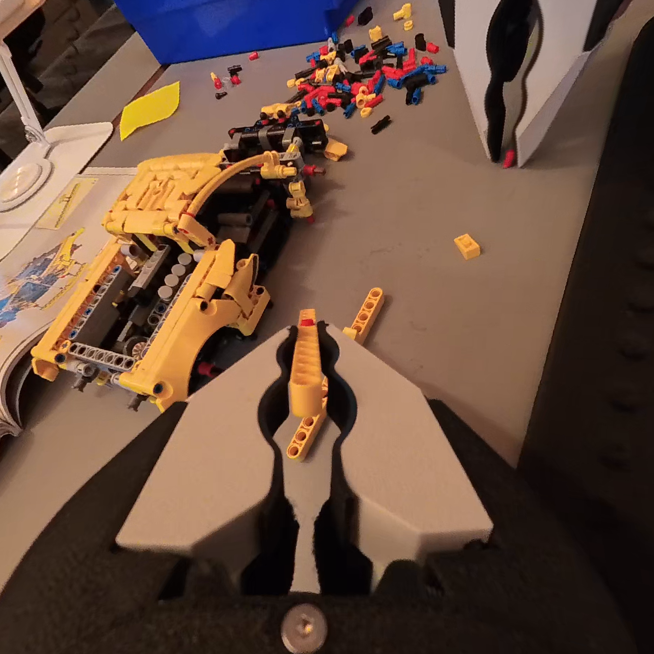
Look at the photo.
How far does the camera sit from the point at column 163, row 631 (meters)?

0.045 meters

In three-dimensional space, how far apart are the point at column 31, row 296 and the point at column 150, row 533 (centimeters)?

33.4 centimeters

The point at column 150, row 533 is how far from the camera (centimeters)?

6.1 centimeters

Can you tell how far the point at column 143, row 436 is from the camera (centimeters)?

8.1 centimeters

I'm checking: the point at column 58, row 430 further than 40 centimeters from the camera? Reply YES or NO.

NO

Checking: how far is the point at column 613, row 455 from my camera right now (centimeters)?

13.1 centimeters

